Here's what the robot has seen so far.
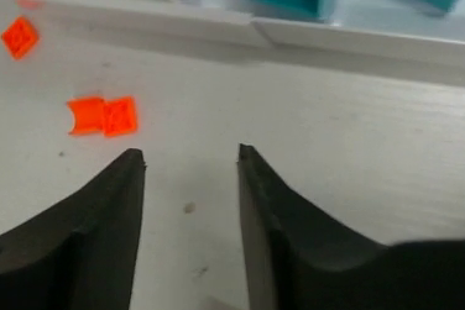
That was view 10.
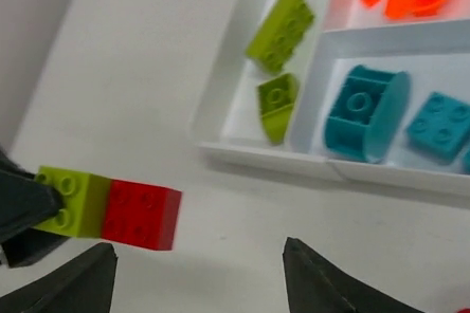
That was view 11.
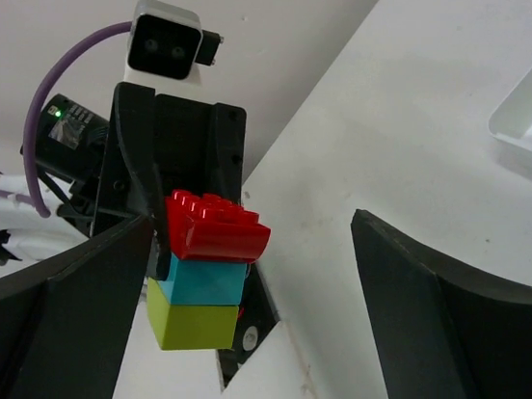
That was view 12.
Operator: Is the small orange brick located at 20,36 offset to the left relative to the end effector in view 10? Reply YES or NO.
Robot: YES.
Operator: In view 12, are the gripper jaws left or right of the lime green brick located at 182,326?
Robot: right
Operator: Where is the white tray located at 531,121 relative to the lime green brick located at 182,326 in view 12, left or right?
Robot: right
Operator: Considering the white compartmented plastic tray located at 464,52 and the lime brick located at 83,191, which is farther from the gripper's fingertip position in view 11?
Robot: white compartmented plastic tray
